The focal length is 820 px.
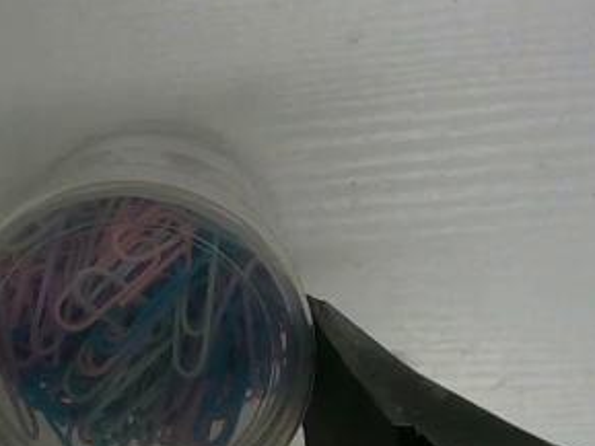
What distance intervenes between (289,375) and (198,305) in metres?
0.018

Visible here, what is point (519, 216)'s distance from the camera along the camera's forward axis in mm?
188

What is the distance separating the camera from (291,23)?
0.564 ft

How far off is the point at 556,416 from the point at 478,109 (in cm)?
7.5

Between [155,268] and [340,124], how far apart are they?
7.1 cm

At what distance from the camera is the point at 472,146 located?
18.3cm

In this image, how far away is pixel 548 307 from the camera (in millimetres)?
195

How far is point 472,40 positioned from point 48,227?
0.102m

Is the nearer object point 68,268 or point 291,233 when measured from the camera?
point 68,268

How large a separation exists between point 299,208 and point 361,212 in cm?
1.4

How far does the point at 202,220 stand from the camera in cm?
12.2

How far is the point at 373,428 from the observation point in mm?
98

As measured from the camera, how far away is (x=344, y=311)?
0.189 m

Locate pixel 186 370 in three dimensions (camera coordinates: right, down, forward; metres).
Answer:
(-0.017, 0.022, 0.122)

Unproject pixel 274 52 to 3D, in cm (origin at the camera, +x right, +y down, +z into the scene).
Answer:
(-0.5, -3.6, 17.3)

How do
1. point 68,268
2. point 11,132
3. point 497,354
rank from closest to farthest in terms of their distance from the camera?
point 68,268 → point 11,132 → point 497,354

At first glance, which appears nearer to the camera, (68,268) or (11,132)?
(68,268)

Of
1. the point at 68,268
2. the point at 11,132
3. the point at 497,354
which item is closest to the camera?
the point at 68,268

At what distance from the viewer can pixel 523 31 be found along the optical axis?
179 mm

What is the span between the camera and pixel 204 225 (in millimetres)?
122

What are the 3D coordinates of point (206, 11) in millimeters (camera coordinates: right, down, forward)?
(-19, -44, 169)
